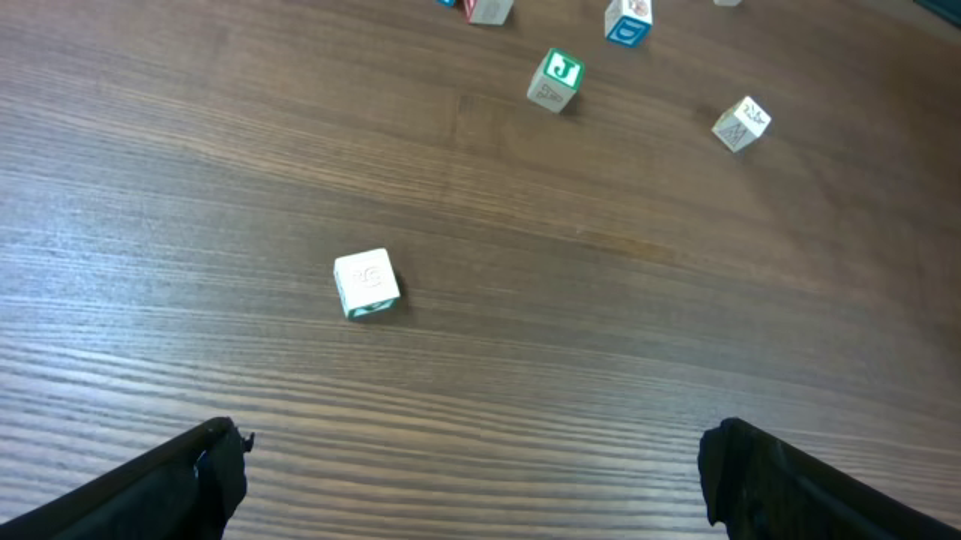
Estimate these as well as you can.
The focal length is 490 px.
Question: Find: distance between gripper tips and the bird-marked cube located at 742,125.
Answer: roughly 425mm

